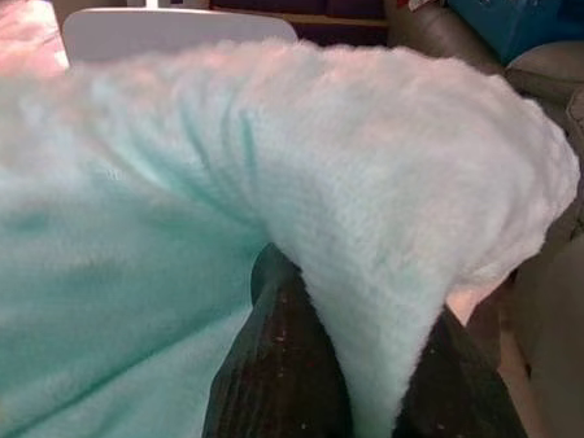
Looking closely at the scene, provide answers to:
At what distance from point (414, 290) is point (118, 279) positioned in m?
0.067

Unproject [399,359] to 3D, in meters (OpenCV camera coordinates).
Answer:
(0.012, 0.016, 0.061)

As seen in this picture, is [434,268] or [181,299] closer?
[434,268]

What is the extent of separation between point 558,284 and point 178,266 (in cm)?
90.8

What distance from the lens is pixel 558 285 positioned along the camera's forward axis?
2.885ft

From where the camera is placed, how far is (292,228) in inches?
2.80

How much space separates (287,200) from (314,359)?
0.074ft

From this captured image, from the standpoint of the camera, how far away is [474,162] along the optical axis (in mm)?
72

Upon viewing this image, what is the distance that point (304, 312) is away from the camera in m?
0.065

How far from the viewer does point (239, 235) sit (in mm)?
105

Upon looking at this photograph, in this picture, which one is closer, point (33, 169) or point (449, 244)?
point (449, 244)

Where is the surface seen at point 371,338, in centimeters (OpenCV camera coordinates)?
(0.9, 1.4, 6.2)

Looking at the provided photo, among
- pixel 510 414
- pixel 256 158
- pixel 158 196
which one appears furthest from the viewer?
pixel 158 196

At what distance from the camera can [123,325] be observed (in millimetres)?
107

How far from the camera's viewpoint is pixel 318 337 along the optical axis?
2.50 inches

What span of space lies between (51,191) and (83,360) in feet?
0.114

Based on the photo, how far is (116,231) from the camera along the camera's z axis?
0.353 ft

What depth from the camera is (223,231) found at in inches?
4.17

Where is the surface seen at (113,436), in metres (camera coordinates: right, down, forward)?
(-0.033, 0.041, 0.098)

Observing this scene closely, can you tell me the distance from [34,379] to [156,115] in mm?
57

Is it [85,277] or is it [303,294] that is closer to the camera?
[303,294]

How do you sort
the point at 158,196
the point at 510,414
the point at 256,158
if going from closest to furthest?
the point at 510,414
the point at 256,158
the point at 158,196
